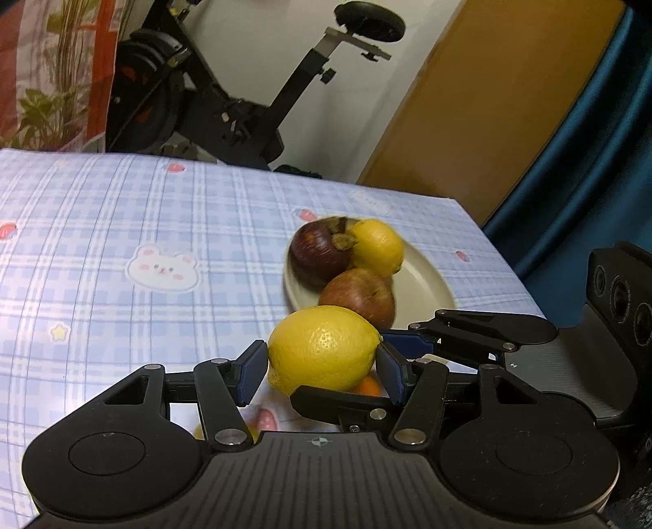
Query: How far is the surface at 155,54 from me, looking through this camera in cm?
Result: 65.1 cm
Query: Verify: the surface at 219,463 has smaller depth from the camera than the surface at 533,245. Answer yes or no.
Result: yes
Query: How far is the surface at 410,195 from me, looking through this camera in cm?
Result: 52.9 cm
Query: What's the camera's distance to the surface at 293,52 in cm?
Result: 88.5 cm
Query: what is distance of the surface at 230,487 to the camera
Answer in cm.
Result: 4.1 cm
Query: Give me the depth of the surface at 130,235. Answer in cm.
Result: 23.4 cm
